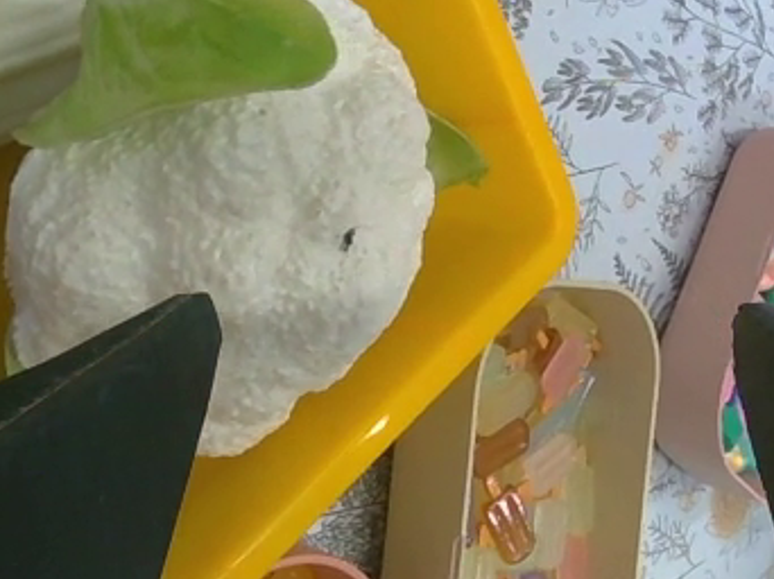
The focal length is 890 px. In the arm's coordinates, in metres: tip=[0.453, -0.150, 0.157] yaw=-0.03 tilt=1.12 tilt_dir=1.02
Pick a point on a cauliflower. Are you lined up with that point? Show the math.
Cauliflower: at (279, 202)
Spot straight below the gripper: (310, 302)
Offset right in the image: about -0.009 m
Offset up in the image: about 0.020 m
Image right, in the arm's axes = (cos(yaw), sin(yaw)) = (cos(-0.03), sin(-0.03)) = (1.000, -0.030)
Image up, in the arm's axes = (-sin(yaw), cos(yaw)) = (0.030, 1.000)
Move = offset right * image right + offset up * image up = -0.009 * (1.000, -0.030) + 0.020 * (0.030, 1.000) = (-0.008, 0.020) m
Target = tip + move = (0.453, -0.150) + (-0.008, 0.020) = (0.445, -0.130) m
Length of the move = sqrt((-0.008)^2 + 0.020^2) = 0.022 m
Lined up (within 0.02 m)? 0.022 >= 0.02, so no
